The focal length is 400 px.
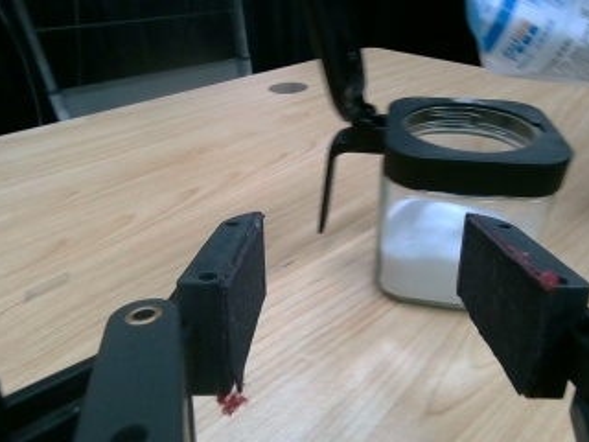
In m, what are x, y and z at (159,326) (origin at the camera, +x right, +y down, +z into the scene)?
(-0.021, 0.017, 0.066)

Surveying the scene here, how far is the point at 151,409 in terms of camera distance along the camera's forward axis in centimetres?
5.0

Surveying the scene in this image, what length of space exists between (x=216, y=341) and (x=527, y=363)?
0.059 m

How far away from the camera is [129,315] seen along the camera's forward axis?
0.069m

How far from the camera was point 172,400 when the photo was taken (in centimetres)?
5.1

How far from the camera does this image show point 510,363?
0.078m

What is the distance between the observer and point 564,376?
7.1cm

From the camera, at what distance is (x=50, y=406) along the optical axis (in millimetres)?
63

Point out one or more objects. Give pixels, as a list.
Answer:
- small glass jar [462, 197]

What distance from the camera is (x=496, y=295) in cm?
8.4

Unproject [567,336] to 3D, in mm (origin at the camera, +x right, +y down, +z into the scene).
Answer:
(50, 21, 69)

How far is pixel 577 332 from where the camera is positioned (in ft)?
0.220
